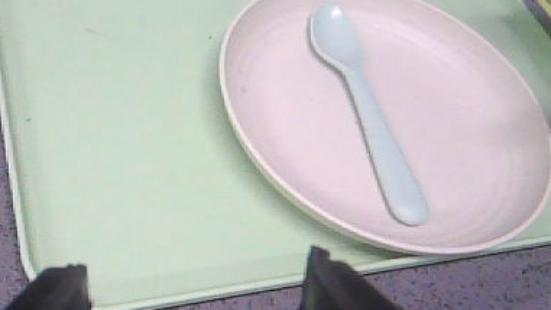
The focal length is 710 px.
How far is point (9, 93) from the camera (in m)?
0.379
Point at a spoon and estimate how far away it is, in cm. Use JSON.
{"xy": [333, 36], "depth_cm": 44.7}
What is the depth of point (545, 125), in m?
0.415
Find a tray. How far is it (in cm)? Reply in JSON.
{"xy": [138, 186], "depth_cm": 36.3}
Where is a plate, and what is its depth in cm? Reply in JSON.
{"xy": [464, 116], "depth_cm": 44.1}
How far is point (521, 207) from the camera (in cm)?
38.2
